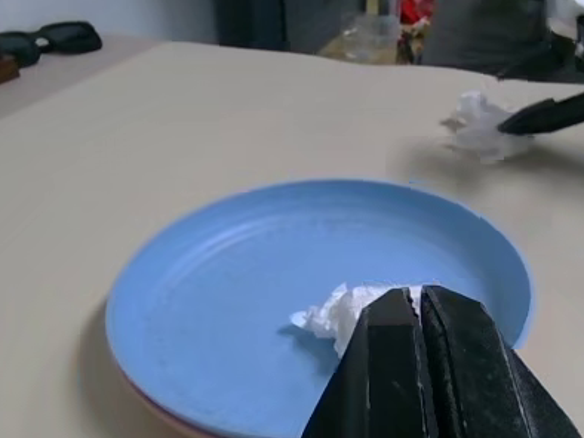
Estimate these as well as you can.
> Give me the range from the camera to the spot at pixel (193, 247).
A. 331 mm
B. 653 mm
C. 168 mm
A.
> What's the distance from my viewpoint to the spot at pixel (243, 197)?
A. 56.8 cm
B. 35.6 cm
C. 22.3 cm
B.
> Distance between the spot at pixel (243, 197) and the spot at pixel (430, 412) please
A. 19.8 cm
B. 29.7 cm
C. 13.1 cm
B.
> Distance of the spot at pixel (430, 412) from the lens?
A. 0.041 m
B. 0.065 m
B.
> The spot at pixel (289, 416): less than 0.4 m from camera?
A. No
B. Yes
B.
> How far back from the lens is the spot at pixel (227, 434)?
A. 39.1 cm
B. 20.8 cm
B.
